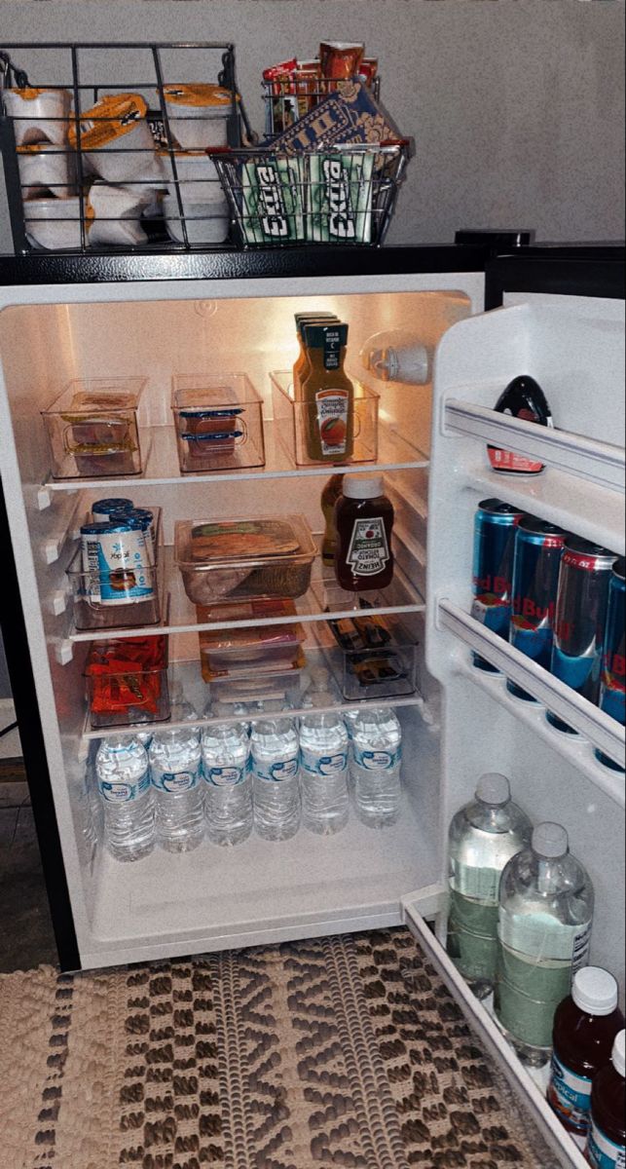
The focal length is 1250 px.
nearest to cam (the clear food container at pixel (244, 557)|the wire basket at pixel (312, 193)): the wire basket
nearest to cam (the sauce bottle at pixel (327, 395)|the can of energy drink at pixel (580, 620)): the can of energy drink
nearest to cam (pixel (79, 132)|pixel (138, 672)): pixel (79, 132)
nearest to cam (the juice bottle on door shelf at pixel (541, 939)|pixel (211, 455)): the juice bottle on door shelf at pixel (541, 939)
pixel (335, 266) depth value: 4.2 feet
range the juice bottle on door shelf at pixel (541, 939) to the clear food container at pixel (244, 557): 1.8 feet
